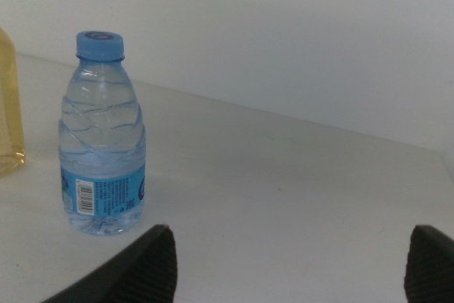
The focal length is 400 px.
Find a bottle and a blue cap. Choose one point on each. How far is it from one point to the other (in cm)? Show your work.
Bottle: pixel (102, 148), depth ≈ 30.8 cm
Blue cap: pixel (98, 43), depth ≈ 28.3 cm
Gap in the image plane ≈ 7.5 cm
Depth gap = 30.8 - 28.3 = 2.5 cm
Distance = sqrt(gap in the image plane^2 + depth gap^2) = sqrt(7.5^2 + 2.5^2) = 7.9 cm
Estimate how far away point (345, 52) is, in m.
0.603
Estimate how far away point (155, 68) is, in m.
0.654
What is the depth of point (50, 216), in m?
0.353
